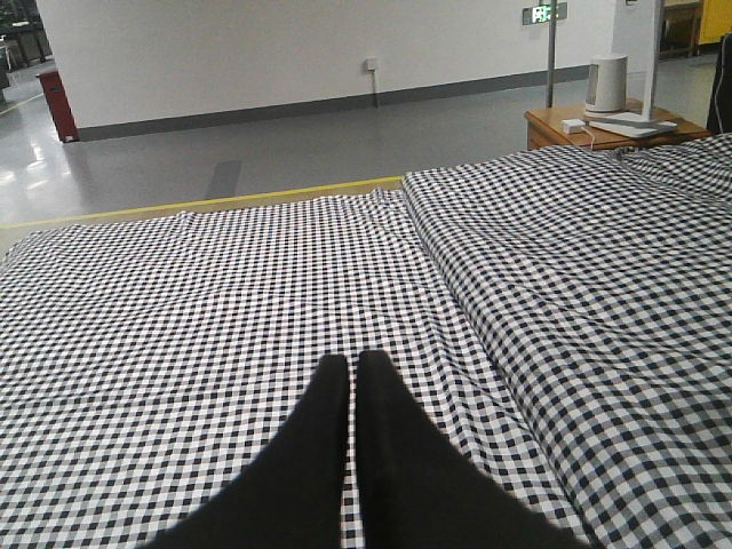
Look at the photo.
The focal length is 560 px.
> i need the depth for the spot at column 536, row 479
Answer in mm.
The camera is 624 mm from the spot at column 536, row 479.
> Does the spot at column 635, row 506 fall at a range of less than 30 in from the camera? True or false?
True.
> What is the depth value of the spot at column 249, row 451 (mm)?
Around 706 mm.
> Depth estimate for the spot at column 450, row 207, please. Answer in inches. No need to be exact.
About 47 in.
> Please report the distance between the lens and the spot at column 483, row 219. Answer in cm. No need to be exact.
Around 112 cm.
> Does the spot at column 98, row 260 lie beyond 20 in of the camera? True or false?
True.
